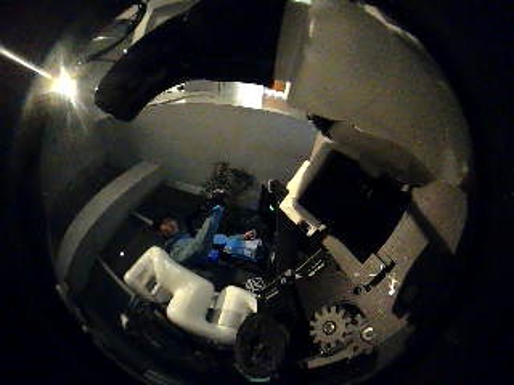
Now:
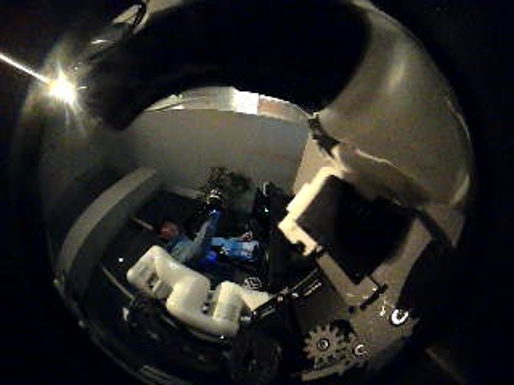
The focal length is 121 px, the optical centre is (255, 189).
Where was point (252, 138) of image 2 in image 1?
[257, 134]
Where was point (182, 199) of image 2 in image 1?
[184, 195]
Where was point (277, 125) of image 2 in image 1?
[280, 121]
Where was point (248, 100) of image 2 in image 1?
[251, 94]
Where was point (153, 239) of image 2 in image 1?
[153, 237]
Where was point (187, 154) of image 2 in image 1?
[189, 149]
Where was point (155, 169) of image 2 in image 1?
[156, 164]
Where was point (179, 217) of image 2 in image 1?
[180, 213]
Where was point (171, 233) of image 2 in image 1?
[170, 230]
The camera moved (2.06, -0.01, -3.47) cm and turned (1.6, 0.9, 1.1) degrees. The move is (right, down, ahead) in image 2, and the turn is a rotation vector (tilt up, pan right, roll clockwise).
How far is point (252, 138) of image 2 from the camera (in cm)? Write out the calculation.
Same point in image 1: (257, 134)
Lens distortion: small
Without the rotation = (257, 134) rotated by (-1.6, -0.9, -1.1) degrees = (254, 138)
Disparity in x = 254 − 252 = 2 px, too small to triangulate
Estimated depth ≈ 172.3 cm
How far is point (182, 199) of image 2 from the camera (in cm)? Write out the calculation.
Same point in image 1: (184, 195)
Lens distortion: too large to triangulate
Estimated depth ≈ 246.1 cm
